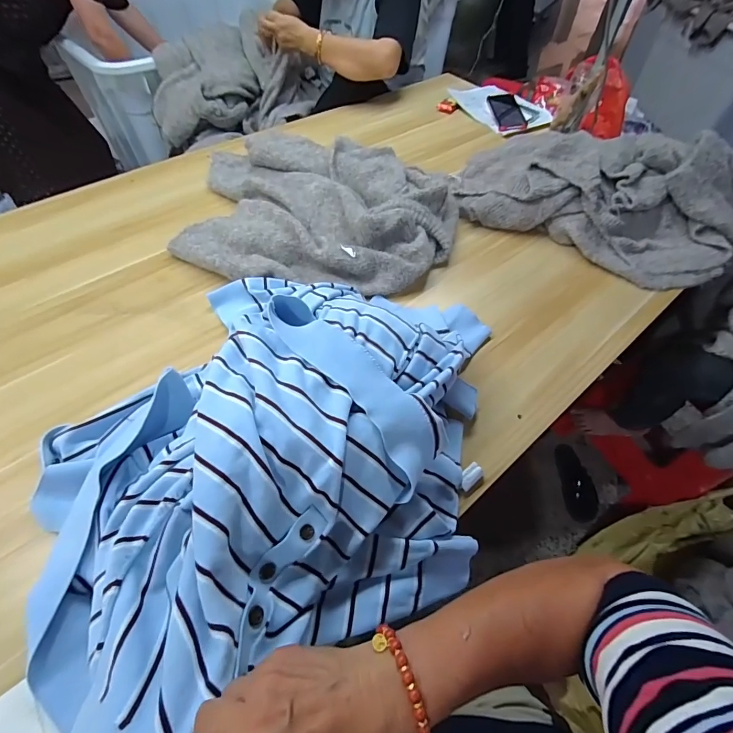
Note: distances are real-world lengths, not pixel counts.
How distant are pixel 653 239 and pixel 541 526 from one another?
2.678ft

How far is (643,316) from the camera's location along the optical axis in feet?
2.237

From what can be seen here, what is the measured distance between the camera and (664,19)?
1780mm

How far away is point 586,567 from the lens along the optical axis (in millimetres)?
302

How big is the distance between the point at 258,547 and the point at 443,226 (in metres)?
0.629

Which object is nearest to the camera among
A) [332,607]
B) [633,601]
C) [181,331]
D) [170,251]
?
[633,601]

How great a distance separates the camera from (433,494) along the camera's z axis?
0.471 m

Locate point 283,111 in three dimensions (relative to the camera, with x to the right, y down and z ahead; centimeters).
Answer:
(-24.3, -74.9, 115.3)

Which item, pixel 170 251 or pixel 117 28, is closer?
pixel 170 251

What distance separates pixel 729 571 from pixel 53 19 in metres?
2.259

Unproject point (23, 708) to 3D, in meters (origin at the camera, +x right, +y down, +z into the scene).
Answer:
(-0.313, 0.312, 0.359)

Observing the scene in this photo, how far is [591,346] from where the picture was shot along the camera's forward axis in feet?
2.108

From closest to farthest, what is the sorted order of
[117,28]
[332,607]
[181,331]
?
[332,607], [181,331], [117,28]

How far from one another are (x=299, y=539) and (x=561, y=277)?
2.160 ft

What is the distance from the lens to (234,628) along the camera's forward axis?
0.997 ft

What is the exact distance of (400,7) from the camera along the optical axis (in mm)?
1054

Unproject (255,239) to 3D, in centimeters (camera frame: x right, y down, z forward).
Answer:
(-19.6, -22.4, 69.4)

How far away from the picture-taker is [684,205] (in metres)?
0.764

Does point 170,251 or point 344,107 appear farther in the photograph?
point 344,107

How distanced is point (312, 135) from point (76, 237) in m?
0.639

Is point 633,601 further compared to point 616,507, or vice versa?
point 616,507

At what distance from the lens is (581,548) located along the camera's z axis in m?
1.106

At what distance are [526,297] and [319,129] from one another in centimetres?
77.6
